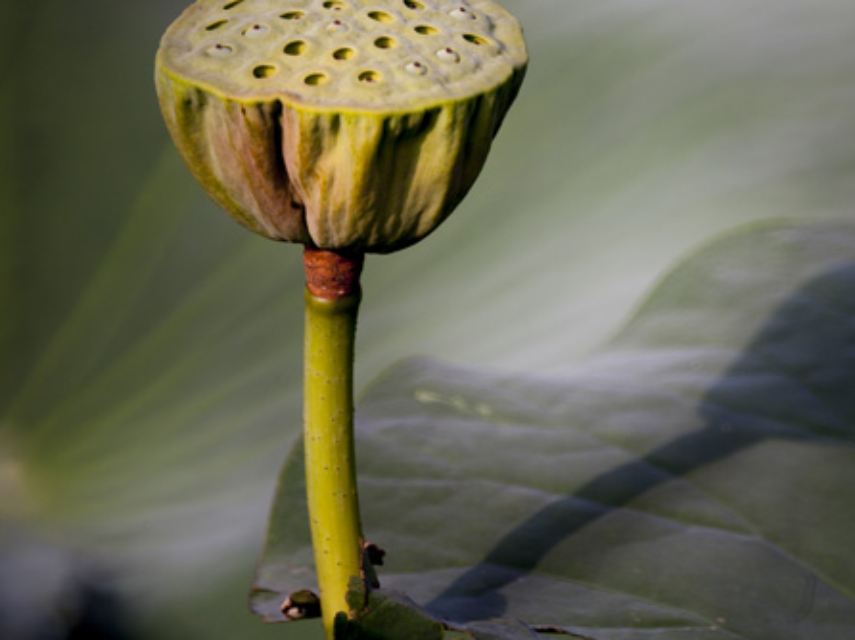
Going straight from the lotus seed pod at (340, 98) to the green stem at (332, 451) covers eleven centimetres.
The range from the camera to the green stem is fifty-five centimetres.
